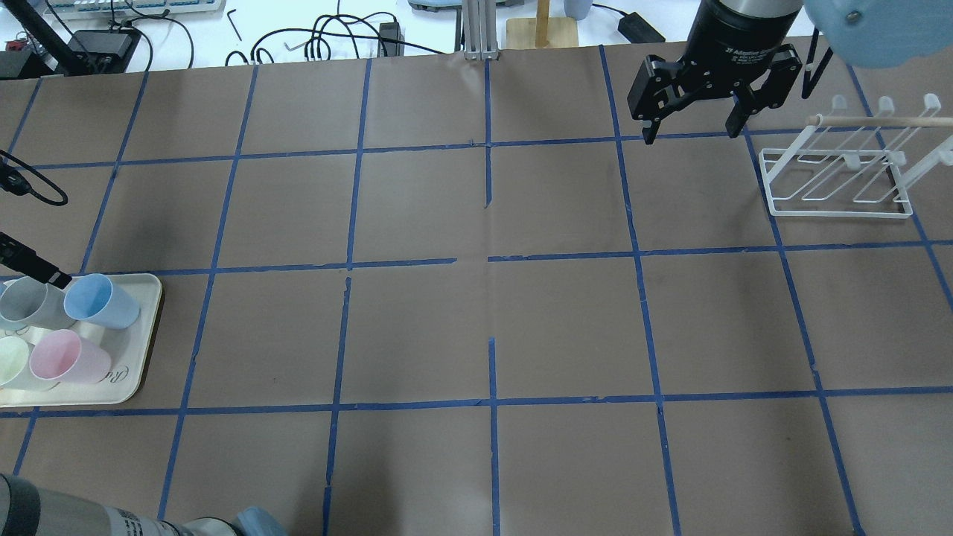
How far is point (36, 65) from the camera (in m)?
1.191
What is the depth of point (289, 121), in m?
1.035
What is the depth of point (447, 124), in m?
1.005
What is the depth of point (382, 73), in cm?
107.3
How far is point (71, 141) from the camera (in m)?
1.044
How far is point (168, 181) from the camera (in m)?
0.991
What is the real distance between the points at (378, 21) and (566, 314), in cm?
85.6
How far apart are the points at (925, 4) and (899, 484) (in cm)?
72.5
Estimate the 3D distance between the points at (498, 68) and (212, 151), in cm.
58.7
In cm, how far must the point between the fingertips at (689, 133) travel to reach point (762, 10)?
18.6
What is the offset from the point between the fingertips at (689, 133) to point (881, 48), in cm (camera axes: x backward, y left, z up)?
29.3, 1.6, -3.0
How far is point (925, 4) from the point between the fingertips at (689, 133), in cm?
31.7
